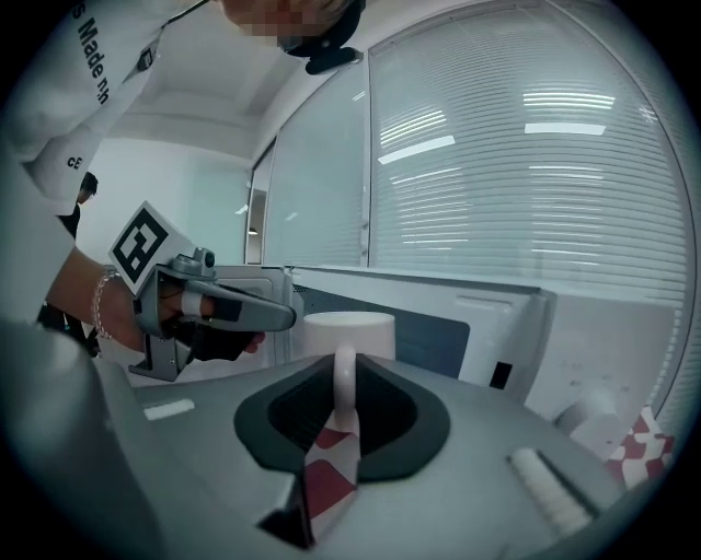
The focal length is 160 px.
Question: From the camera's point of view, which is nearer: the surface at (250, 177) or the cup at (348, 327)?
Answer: cup at (348, 327)

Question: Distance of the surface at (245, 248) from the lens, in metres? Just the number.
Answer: 2.30

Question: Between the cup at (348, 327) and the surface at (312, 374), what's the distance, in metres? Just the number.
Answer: 0.04

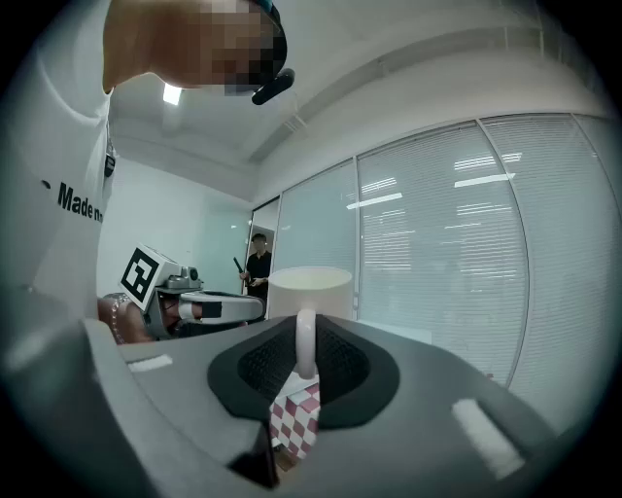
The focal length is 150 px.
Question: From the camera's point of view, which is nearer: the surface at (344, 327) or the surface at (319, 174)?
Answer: surface at (344, 327)

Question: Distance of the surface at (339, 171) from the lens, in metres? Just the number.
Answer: 1.56

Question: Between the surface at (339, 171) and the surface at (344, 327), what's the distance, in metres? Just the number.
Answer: 1.75

